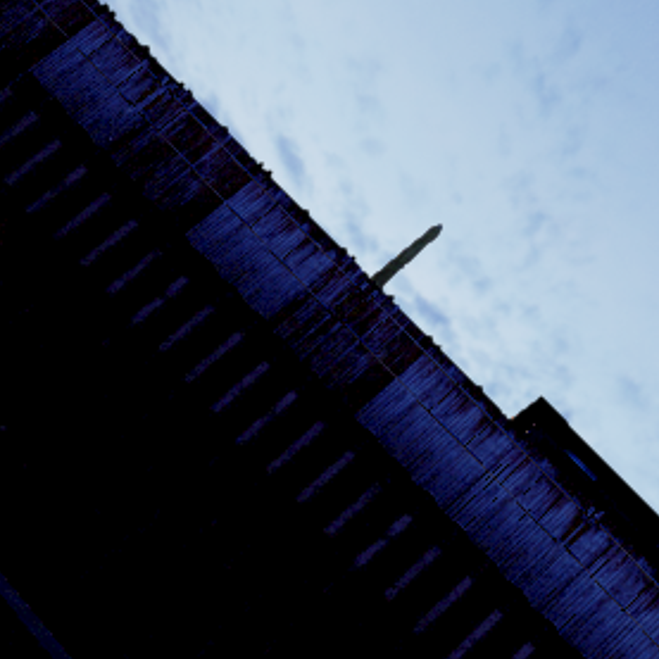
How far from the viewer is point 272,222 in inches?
500

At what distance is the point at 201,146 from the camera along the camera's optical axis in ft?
42.9

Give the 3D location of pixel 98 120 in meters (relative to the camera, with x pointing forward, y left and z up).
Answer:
(13.08, 3.86, 3.40)

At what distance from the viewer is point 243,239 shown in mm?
12570

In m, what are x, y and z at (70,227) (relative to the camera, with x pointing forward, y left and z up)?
(9.71, 3.29, 1.25)

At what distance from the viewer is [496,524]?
1131 centimetres

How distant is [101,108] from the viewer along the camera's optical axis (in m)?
13.2

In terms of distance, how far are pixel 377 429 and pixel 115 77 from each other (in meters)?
7.39

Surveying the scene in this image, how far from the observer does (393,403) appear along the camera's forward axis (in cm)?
1183

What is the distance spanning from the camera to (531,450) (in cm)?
1177

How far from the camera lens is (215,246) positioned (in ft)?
40.9

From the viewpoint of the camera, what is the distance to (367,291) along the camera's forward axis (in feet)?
40.8

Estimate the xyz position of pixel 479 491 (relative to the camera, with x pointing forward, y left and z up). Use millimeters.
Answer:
(11484, -2253, -2480)
